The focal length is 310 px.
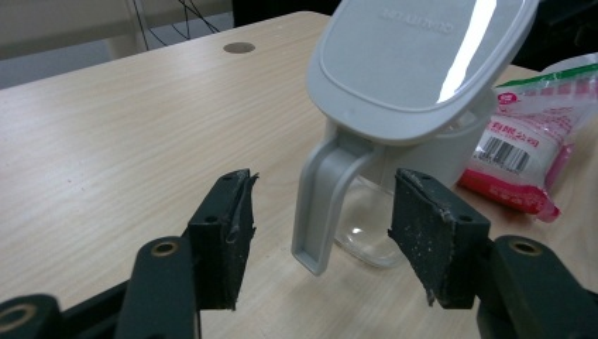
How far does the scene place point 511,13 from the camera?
4.56 inches

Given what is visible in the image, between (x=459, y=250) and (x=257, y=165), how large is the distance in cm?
20.7

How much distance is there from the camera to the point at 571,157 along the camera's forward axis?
29.1 cm

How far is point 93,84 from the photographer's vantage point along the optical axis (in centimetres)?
37.0

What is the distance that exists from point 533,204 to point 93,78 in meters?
0.474

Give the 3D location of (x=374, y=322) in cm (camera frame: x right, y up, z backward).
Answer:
(4.1, -8.4, -16.8)

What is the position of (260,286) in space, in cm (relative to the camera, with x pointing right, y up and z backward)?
(-2.3, -6.9, -18.2)

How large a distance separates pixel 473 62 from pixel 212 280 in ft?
0.389

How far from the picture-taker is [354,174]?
0.129m

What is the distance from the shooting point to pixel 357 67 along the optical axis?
0.133 m

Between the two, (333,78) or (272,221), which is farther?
(272,221)

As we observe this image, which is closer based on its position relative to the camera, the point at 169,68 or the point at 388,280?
the point at 388,280

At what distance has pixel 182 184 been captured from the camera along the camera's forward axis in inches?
9.60

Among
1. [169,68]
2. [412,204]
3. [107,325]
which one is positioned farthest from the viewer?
[169,68]

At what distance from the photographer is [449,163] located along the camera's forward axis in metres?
0.131

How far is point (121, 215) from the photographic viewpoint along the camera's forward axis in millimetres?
218

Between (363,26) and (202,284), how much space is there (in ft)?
0.410

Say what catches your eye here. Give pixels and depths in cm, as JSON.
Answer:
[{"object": "lidded jug", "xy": [394, 106], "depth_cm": 12.1}]
